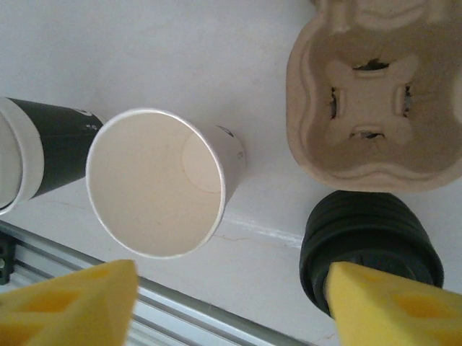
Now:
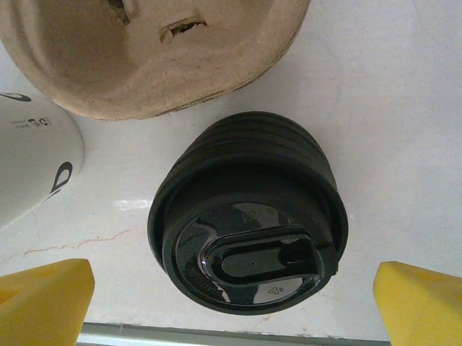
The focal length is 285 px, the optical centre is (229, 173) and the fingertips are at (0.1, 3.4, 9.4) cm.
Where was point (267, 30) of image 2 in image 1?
[447, 173]
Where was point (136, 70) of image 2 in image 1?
[357, 164]
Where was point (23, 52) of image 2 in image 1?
[298, 136]
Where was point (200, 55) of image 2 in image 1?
[401, 172]
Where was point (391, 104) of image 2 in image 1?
out of view
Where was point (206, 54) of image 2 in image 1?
[405, 173]
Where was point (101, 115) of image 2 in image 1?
[327, 183]
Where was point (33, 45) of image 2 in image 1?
[303, 134]
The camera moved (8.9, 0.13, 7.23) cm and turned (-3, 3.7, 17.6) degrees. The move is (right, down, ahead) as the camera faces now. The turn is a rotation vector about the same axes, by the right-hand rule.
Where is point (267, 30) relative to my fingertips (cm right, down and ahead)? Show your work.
In image 1: (447, 173)
Lens distortion: small
Without the rotation = (447, 173) rotated by (3, -3.7, -17.6) degrees = (409, 98)
Disparity in x = 409 - 267 = 142 px
Pixels from centre = 409 - 229 = 180 px
Depth = (focal length × move right - pixels from centre × move ahead) / disparity = (285 × 8.9 - 180 × 7.23) / 142 = (2536.5 - 1301.4) / 142 = 1235.1 / 142 = 8.7 cm
Right of the camera = (x - centre x) × depth / focal length = (267 - 229) × 8.7 / 285 = 1.2 cm
Down from the camera = (y - centre y) × depth / focal length = (30 - 173) × 8.7 / 285 = -4.4 cm
From the fingertips = (right, down, depth) - fingertips = (1.2, -4.4, 8.7) - (0.1, 3.4, 9.4) = (1.1, -7.8, -0.7) cm
Would the fingertips close on that exact spot? no
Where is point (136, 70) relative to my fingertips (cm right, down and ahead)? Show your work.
In image 1: (357, 164)
Lens distortion: small
Without the rotation = (357, 164) rotated by (3, -3.7, -17.6) degrees = (326, 115)
Disparity in x = 326 - 136 = 190 px
Pixels from centre = 326 - 229 = 97 px
Depth = (focal length × move right - pixels from centre × move ahead) / disparity = (285 × 8.9 - 97 × 7.23) / 190 = (2536.5 - 701.31) / 190 = 1835.19 / 190 = 9.7 cm
Right of the camera = (x - centre x) × depth / focal length = (136 - 229) × 9.7 / 285 = -3.2 cm
Down from the camera = (y - centre y) × depth / focal length = (70 - 173) × 9.7 / 285 = -3.5 cm
From the fingertips = (right, down, depth) - fingertips = (-3.2, -3.5, 9.7) - (0.1, 3.4, 9.4) = (-3.3, -6.9, 0.3) cm
Would the fingertips close on that exact spot? no
